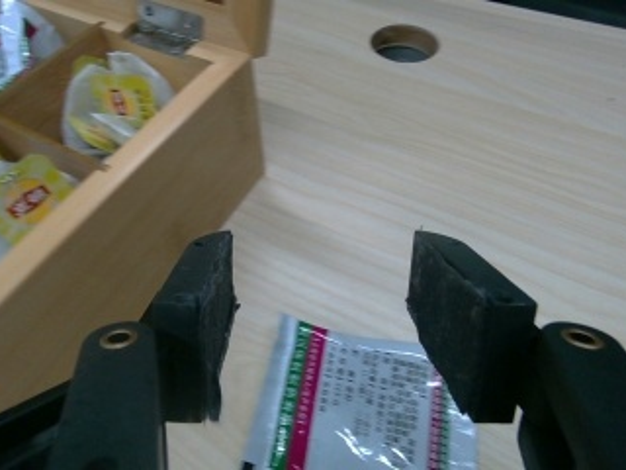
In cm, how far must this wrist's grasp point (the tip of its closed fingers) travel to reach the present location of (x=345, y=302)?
9.0

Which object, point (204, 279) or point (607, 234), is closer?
point (204, 279)

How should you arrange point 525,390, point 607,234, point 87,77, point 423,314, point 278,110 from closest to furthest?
point 525,390 → point 423,314 → point 87,77 → point 607,234 → point 278,110

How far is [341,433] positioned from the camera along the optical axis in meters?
0.165

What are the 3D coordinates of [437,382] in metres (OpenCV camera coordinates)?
(0.050, 0.060, 0.176)

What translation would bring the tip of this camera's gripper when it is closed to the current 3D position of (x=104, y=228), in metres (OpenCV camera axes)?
(-0.073, -0.009, 0.029)

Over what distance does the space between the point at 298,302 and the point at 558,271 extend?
124 millimetres

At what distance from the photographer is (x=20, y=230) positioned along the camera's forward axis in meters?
0.141

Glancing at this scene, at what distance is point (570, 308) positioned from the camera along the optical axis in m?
0.197

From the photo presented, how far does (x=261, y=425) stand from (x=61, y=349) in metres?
0.080

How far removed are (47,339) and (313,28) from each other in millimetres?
288

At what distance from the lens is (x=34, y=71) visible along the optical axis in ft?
0.575

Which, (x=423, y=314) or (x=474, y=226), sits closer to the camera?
(x=423, y=314)

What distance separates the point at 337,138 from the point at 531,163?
0.111 metres

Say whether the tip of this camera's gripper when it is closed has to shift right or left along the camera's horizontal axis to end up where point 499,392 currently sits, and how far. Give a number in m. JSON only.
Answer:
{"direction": "right", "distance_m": 0.031}

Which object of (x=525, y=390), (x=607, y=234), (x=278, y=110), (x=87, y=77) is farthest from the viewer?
(x=278, y=110)

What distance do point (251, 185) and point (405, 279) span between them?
0.096 meters

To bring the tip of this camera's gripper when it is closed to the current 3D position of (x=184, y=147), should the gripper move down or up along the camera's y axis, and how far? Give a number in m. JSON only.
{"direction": "up", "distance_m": 0.041}

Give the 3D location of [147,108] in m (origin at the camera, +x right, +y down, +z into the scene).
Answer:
(-0.081, -0.062, 0.202)

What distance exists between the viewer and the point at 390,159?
0.819 ft

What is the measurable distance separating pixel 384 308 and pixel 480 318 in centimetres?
12.5

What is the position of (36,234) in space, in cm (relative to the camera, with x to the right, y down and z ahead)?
(-8.7, 0.0, 12.8)

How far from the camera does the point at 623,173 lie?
0.244 m

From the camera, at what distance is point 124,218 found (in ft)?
0.492

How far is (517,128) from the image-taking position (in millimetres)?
265

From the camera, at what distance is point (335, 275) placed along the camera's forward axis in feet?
0.675

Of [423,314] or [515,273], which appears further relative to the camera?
[515,273]
